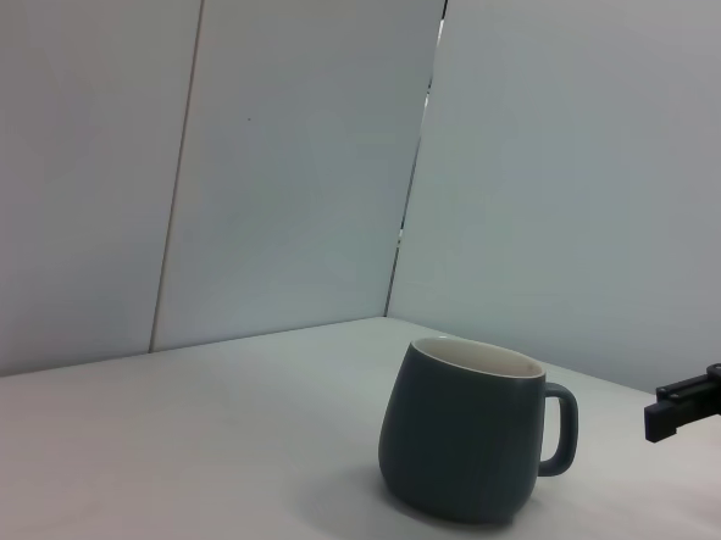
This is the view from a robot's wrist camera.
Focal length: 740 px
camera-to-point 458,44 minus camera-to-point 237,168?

roughly 27.2 cm

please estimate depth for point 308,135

roughly 74.4 cm

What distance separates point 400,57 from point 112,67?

roughly 41.1 cm

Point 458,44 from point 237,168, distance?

roughly 40.7 cm

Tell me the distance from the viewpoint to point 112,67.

roughly 52.9 cm

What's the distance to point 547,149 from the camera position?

roughly 89.3 cm

